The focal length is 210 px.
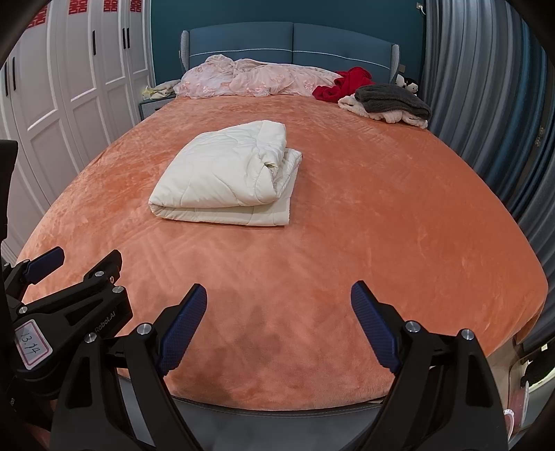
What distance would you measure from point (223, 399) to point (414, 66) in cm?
267.6

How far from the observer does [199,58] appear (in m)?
1.322

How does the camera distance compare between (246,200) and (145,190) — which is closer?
(246,200)

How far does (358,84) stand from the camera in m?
1.135

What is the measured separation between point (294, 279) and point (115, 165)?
0.686m

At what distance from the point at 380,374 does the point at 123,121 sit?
7.027 ft

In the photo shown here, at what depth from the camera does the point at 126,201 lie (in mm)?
424

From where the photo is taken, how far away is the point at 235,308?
0.891ft

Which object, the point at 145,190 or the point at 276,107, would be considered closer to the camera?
the point at 145,190

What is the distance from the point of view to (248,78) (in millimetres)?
1185

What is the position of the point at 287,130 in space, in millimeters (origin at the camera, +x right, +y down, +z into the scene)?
(36, -345, 729)

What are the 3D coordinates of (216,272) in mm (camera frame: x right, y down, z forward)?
(-94, 72, 311)

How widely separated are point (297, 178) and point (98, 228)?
1.589 feet

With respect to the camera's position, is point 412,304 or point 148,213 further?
point 148,213

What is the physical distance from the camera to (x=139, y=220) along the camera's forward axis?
380 mm

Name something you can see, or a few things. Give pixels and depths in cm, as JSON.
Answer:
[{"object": "cream padded garment", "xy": [227, 175], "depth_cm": 33.1}, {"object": "orange bed cover", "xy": [382, 208], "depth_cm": 43.2}]

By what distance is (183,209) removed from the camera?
14.33 inches

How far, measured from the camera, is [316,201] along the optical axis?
17.33 inches
